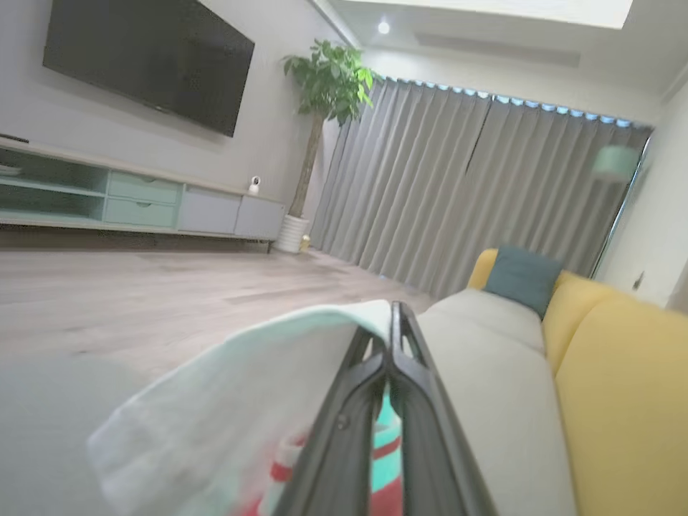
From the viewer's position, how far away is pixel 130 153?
94.94 inches

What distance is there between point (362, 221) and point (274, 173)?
3.506 ft

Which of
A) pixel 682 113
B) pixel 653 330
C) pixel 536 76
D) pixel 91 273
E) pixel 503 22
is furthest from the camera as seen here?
pixel 536 76

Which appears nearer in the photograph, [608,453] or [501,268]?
[608,453]

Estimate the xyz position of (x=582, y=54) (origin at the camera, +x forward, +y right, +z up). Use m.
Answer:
(2.710, 1.902, 1.643)

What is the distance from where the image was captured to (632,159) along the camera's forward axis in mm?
2455

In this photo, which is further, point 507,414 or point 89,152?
point 89,152

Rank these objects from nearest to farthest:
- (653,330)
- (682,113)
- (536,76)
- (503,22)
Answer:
(653,330), (682,113), (503,22), (536,76)

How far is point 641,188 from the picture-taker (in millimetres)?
2442

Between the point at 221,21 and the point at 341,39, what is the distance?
5.134 ft

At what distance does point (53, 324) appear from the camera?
1291 mm

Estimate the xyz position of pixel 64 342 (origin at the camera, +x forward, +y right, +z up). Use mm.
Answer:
(1200, -895, -275)

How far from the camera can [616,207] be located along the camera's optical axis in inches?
113.51

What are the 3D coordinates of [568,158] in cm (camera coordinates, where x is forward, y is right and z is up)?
(308.1, 205.1, 91.6)

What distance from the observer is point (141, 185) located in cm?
219.5

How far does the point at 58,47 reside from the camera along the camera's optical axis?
1.897 meters

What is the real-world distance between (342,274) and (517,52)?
2.536 m

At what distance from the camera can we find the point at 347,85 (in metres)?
3.335

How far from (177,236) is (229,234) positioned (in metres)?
0.427

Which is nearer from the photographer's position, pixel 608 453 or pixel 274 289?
pixel 608 453

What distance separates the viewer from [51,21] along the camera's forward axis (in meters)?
1.845

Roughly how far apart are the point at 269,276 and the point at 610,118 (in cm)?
319.4

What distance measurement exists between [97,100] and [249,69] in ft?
3.650
